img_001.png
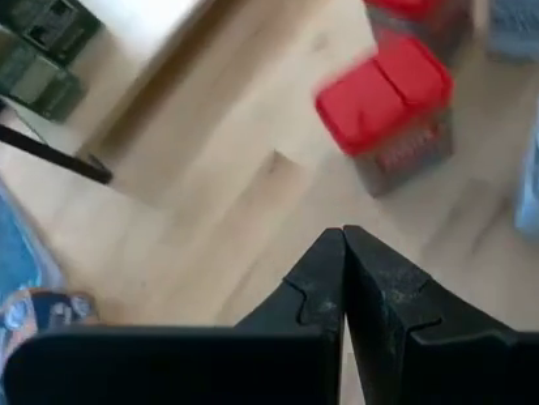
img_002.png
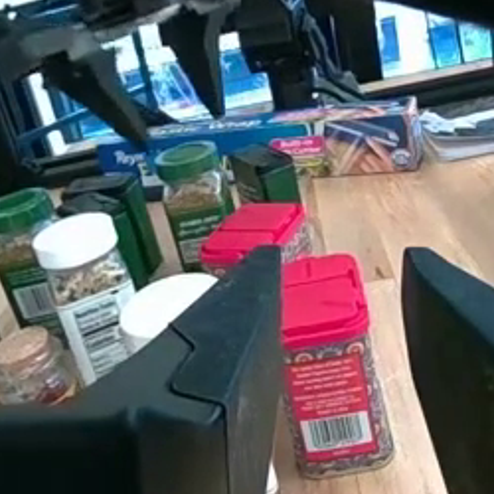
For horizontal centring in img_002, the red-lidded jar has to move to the left.
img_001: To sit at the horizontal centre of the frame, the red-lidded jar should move left.
